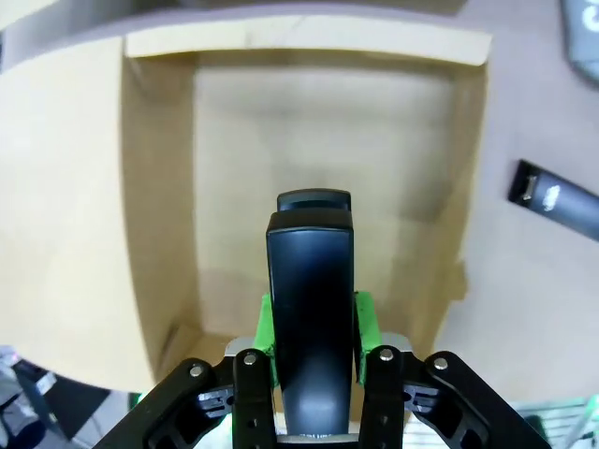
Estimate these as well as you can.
From this vantage point, how far off is the stapler at column 310, row 282, in millimetres? 106 mm
Is it pixel column 66, row 59 or the box floor at column 319, row 130 that's farther from the camera? the box floor at column 319, row 130
Need depth of pixel column 136, row 233 from the camera. Measure in millimetres. 193 mm
